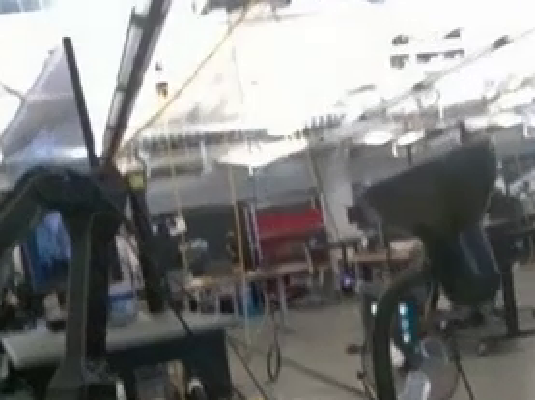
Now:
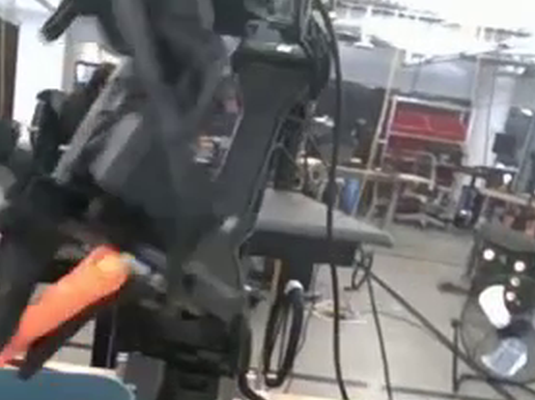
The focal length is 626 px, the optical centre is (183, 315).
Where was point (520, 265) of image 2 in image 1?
[403, 309]
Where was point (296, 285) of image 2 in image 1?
[196, 384]
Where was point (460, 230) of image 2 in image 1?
[350, 298]
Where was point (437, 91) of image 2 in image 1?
[285, 190]
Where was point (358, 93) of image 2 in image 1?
[217, 213]
